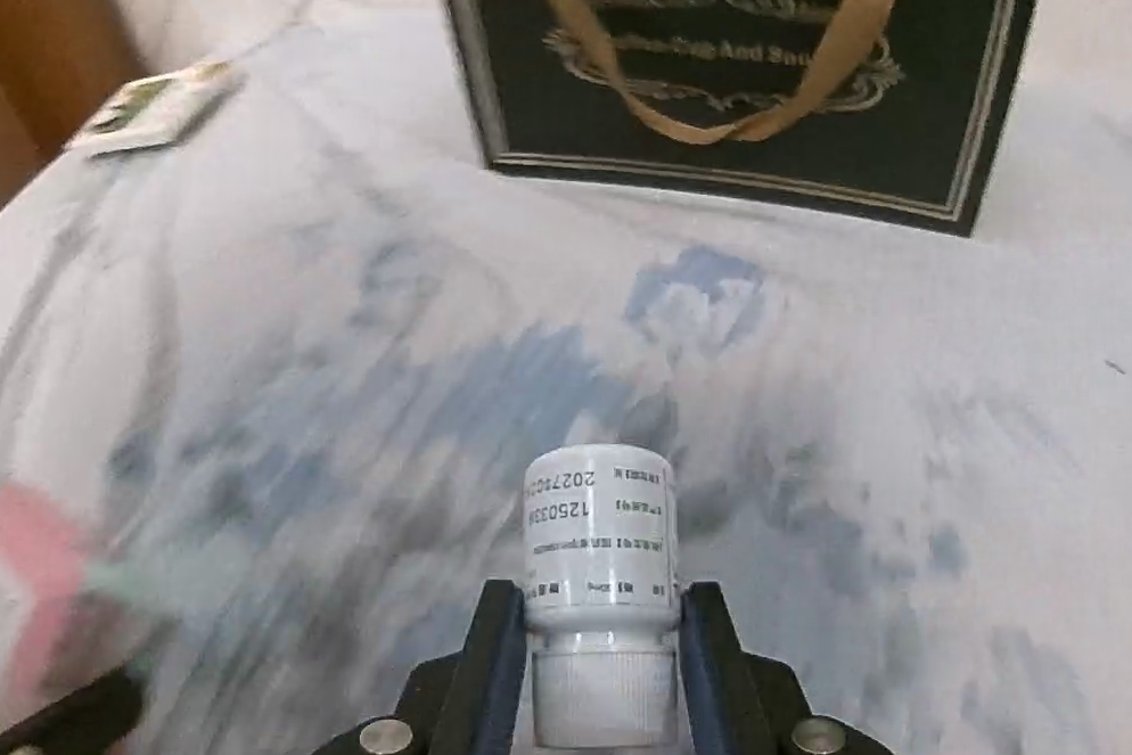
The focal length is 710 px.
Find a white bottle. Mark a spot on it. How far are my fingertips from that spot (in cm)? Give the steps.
Where the fingertips would meet: pixel (607, 608), depth ≈ 12.9 cm
White bottle: pixel (600, 565), depth ≈ 11.3 cm
Ahead = object depth - fingertip depth = 11.3 - 12.9 = -1.6 cm
Right of the fingertips ≈ -0.1 cm
Down from the fingertips ≈ -1.2 cm
Total distance = √(ahead² + right² + down²) = √((-1.6)² + (-0.1)² + (-1.2)²) = 2.0 cm
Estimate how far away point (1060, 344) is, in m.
0.278
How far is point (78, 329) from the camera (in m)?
0.362
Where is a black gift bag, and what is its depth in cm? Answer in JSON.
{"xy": [731, 41], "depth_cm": 27.3}
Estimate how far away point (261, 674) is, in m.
0.234
